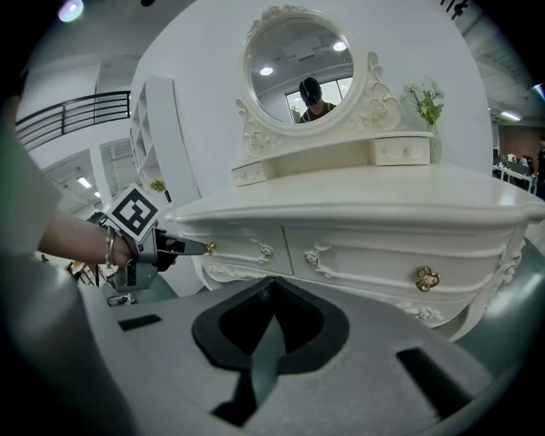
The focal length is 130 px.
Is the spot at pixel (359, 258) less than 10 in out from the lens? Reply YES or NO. YES
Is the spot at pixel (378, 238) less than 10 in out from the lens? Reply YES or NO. YES
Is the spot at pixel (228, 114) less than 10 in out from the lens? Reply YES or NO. NO
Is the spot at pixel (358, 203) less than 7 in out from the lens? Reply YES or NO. YES
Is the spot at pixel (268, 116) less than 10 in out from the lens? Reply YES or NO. NO
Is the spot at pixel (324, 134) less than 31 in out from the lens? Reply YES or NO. YES
